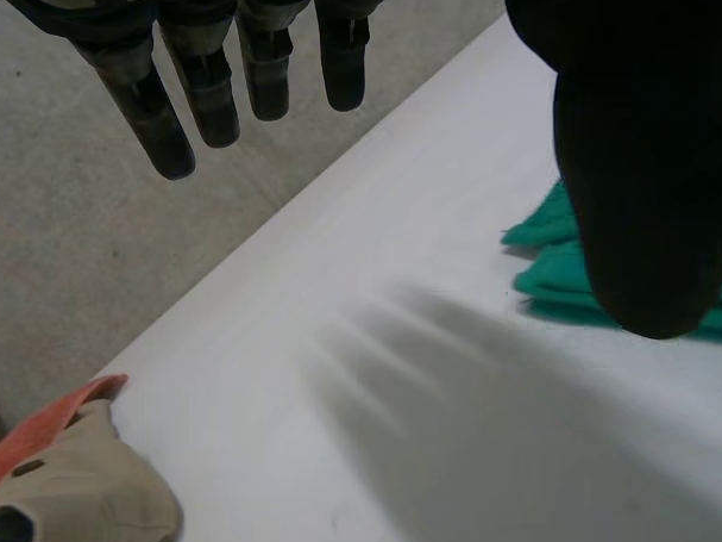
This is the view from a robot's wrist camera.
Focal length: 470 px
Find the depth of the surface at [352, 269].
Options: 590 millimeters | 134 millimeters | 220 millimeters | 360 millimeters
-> 360 millimeters
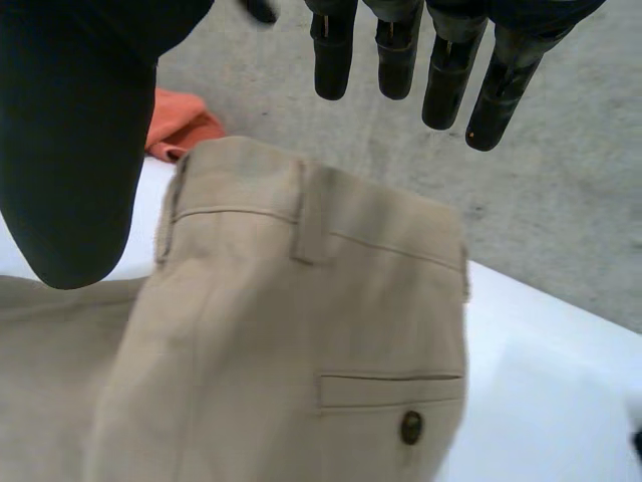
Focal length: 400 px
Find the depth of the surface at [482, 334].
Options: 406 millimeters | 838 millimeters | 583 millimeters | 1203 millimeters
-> 406 millimeters
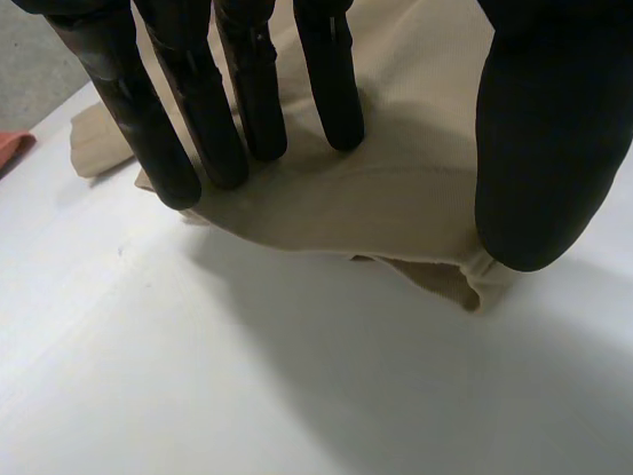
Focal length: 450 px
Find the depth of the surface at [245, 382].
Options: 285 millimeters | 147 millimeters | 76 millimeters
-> 147 millimeters
